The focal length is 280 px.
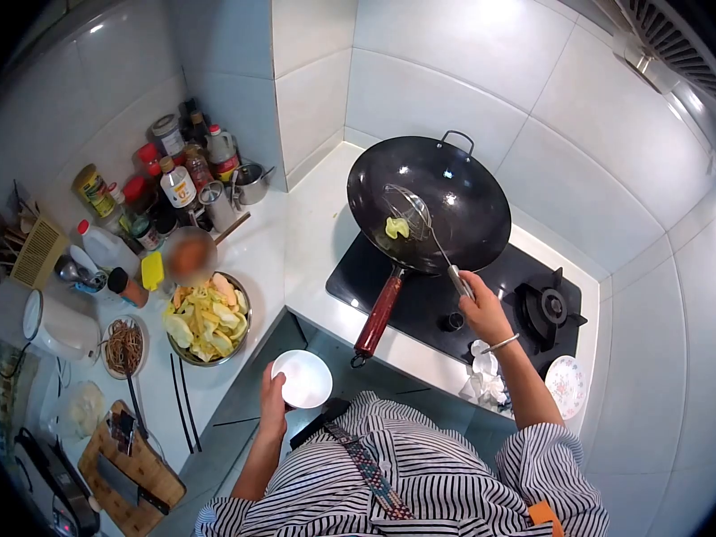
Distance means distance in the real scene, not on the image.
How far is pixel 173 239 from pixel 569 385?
1.194 meters

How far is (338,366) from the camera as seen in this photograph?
1.317 m

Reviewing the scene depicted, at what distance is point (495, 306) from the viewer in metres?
0.361

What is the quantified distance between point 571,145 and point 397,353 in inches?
27.92

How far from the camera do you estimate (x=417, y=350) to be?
60.9 centimetres

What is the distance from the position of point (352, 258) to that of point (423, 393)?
922 millimetres

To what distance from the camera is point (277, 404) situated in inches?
16.04

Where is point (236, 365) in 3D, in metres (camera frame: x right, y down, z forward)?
(-0.281, 0.220, 0.558)

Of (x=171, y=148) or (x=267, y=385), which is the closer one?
(x=267, y=385)

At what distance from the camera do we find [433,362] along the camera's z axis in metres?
0.596

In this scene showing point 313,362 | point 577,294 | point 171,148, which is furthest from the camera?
point 577,294

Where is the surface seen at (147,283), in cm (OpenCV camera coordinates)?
(-54.0, 3.8, 54.9)

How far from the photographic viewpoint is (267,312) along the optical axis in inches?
24.54

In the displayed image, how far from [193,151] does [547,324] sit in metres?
1.057

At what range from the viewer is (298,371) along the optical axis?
511 millimetres

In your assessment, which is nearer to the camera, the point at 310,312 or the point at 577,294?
the point at 310,312

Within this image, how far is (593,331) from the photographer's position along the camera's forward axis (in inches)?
26.11

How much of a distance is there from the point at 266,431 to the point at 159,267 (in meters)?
0.475

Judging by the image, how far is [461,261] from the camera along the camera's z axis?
637mm

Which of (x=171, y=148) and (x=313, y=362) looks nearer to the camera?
(x=313, y=362)

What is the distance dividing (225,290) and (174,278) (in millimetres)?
221

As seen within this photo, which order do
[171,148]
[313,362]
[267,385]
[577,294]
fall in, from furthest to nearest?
[577,294] > [171,148] > [313,362] > [267,385]

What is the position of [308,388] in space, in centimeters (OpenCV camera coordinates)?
(-9.9, 23.6, 49.9)
